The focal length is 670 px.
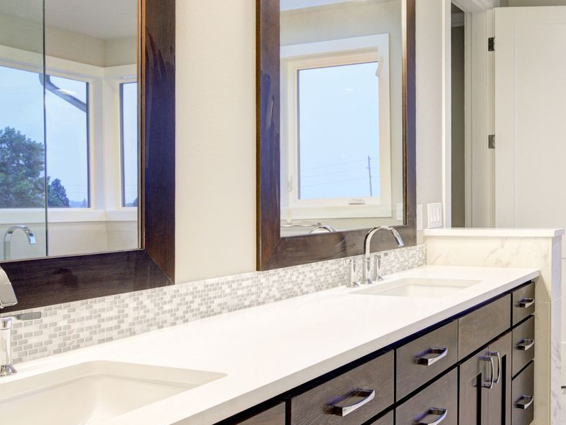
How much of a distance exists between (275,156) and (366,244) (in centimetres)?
53

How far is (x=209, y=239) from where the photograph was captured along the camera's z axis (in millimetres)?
1794

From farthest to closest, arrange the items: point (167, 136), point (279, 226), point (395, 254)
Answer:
point (395, 254), point (279, 226), point (167, 136)

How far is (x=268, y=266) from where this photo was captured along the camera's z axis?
197cm

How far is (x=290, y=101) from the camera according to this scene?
208cm

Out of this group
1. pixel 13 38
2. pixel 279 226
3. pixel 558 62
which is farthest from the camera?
pixel 558 62

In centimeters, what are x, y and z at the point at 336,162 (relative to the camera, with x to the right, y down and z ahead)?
(19, -17, 231)

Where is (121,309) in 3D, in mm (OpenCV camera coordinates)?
(-325, 207, 1533)

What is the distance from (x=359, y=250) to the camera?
7.93ft

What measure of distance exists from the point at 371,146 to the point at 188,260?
100 cm

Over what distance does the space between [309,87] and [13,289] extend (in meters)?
1.18

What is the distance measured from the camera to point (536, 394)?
2.56 metres

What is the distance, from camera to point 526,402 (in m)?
2.43

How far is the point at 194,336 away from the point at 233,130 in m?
0.61

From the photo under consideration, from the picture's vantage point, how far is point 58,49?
1.45 metres

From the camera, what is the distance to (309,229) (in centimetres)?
216

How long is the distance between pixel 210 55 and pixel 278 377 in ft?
3.21

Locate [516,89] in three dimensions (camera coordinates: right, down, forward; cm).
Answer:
(131, -70, 365)

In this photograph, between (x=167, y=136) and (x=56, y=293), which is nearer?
(x=56, y=293)

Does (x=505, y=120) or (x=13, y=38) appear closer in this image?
(x=13, y=38)

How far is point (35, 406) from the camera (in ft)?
3.91

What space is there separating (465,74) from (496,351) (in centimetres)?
217
